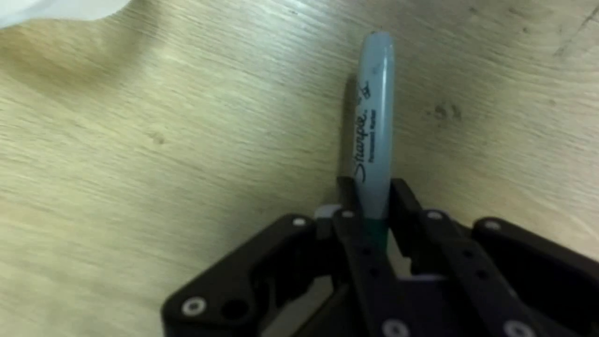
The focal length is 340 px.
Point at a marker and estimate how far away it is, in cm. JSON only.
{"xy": [373, 123], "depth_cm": 15.6}
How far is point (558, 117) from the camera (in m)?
0.23
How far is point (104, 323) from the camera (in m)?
0.23
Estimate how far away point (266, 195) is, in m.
0.22
